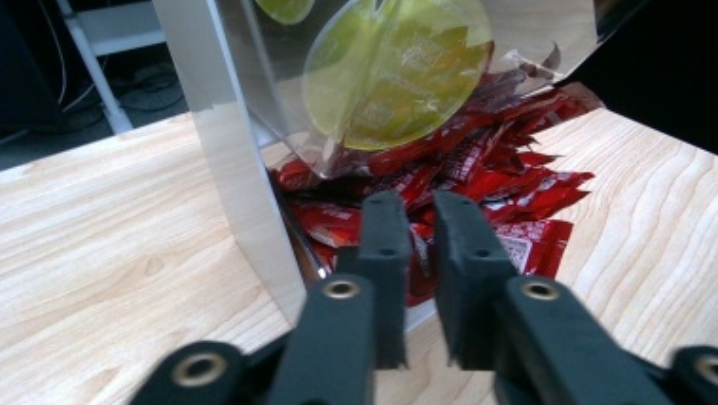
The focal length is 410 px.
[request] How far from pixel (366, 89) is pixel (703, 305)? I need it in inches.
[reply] The distance is about 10.0 inches.
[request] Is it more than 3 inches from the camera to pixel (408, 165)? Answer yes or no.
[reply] yes
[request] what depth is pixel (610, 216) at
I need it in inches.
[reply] Around 11.4 inches.
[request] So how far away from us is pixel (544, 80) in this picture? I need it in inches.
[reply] Pixel (544, 80) sits about 5.9 inches away.
